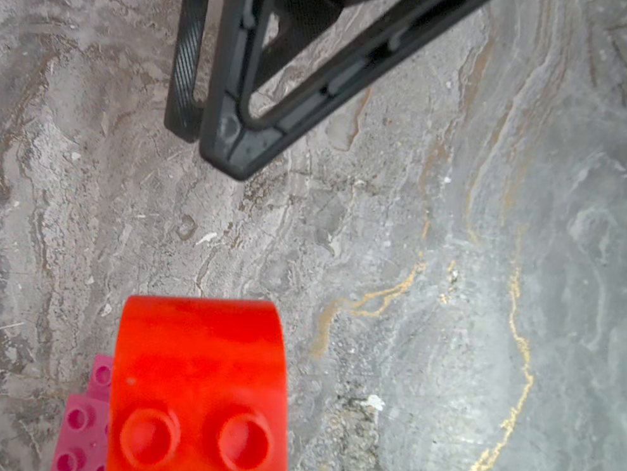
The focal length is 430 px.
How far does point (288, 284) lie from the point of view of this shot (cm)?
Around 23.3 cm.
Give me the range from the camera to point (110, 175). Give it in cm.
Point (110, 175) sits about 23.6 cm away.
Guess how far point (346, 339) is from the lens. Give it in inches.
About 9.0 in from the camera.
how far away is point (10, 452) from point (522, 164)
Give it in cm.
Approximately 30.8 cm.
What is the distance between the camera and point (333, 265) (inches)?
Roughly 9.4 in.
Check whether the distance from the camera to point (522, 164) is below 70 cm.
Yes
